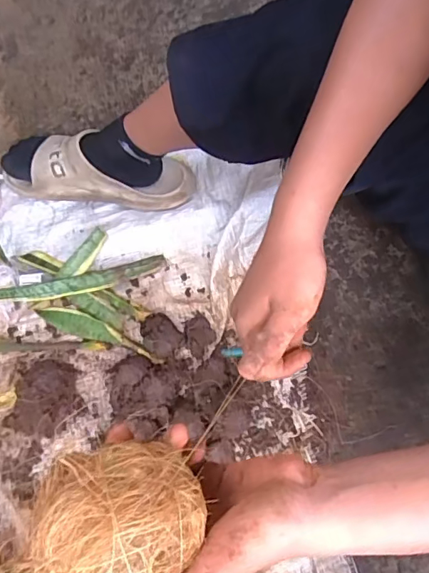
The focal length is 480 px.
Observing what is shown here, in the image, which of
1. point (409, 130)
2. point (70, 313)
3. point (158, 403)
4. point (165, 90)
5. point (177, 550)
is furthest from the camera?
point (70, 313)

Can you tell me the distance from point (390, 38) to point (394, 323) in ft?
1.478

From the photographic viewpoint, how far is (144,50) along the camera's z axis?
891mm

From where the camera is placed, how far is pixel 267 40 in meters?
0.449

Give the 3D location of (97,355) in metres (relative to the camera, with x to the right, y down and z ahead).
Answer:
(-0.164, 0.097, 0.724)

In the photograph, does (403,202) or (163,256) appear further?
(163,256)

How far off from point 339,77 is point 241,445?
48.2 centimetres

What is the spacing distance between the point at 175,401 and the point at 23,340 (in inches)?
9.92

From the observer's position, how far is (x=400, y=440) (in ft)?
2.072

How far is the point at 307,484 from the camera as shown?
0.297m

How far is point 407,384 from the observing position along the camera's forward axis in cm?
65.5

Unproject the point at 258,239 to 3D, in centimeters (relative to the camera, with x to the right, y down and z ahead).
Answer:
(6.8, -7.2, 72.4)

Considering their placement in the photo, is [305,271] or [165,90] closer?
[305,271]

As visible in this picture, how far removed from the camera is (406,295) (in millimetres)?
692

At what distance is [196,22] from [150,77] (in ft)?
0.482

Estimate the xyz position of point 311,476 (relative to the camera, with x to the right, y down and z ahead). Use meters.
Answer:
(0.061, 0.117, 0.303)

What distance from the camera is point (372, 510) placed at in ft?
0.939

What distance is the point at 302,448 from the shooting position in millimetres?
643

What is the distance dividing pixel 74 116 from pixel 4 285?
1.043 ft

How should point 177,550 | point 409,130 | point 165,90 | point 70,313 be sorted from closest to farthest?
1. point 177,550
2. point 409,130
3. point 165,90
4. point 70,313

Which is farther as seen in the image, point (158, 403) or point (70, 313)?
point (70, 313)

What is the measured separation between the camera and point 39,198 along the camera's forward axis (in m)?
0.786

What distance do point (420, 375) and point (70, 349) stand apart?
19.60 inches
